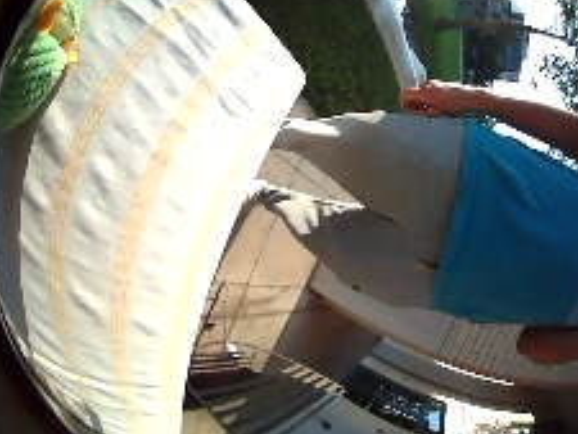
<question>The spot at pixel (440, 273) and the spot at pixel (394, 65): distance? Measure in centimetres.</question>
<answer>259.4cm</answer>
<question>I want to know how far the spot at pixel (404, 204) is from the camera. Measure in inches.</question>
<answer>11.3in</answer>
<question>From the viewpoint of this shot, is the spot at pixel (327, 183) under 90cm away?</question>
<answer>no</answer>
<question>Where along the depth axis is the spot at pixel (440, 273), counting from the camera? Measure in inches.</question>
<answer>9.1in</answer>
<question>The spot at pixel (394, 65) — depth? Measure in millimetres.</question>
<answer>1640mm</answer>
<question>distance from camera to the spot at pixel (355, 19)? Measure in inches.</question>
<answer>40.7in</answer>
